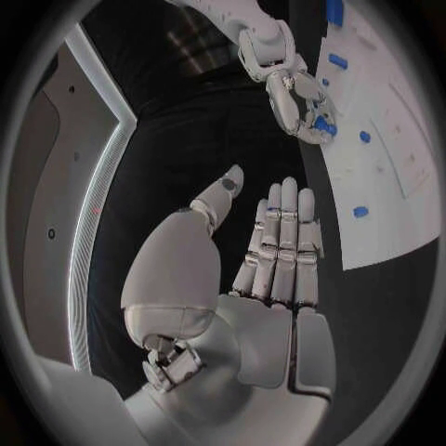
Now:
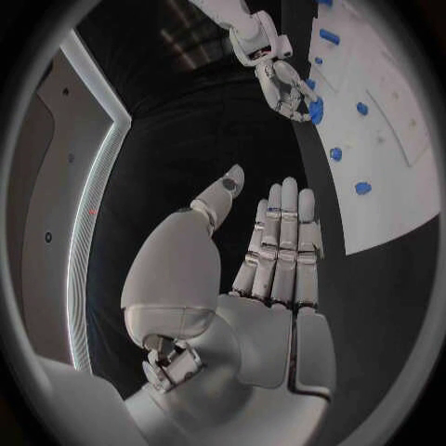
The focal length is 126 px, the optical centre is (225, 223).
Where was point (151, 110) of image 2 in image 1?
[157, 112]
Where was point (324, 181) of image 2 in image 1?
[325, 199]
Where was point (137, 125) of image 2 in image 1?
[143, 127]
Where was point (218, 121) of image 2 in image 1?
[223, 128]
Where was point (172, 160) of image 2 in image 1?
[176, 164]
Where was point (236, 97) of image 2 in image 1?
[241, 104]
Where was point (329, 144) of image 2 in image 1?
[331, 166]
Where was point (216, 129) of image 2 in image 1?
[220, 136]
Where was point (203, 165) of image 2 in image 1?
[207, 172]
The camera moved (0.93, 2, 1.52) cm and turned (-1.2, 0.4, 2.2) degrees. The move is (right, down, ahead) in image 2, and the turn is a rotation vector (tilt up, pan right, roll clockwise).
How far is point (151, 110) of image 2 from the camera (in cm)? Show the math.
Match in image 1: (157, 112)
Lens distortion: too large to triangulate
Estimated depth: about 124.6 cm
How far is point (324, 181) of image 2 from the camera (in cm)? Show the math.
Match in image 1: (325, 199)
Lens distortion: too large to triangulate
Estimated depth: about 26.5 cm
